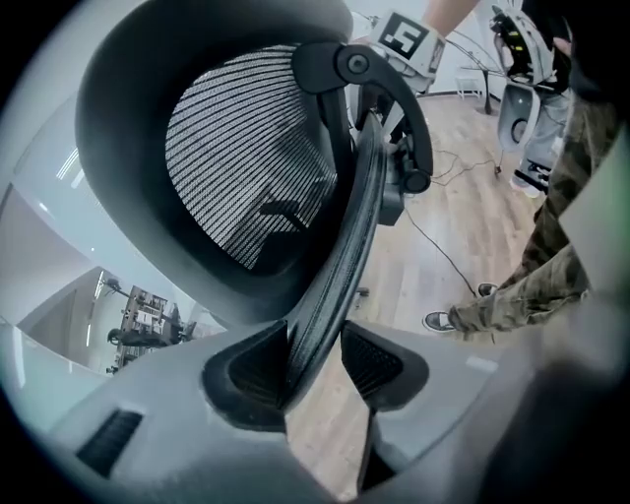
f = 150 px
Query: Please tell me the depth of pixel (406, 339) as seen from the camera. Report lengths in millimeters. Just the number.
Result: 57
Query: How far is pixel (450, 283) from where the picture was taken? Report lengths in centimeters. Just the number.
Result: 66.4
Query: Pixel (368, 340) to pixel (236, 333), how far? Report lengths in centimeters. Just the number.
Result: 6.6
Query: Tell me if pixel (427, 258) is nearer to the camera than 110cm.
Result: Yes
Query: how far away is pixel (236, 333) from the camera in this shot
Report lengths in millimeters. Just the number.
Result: 65
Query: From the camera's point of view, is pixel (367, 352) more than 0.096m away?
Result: No
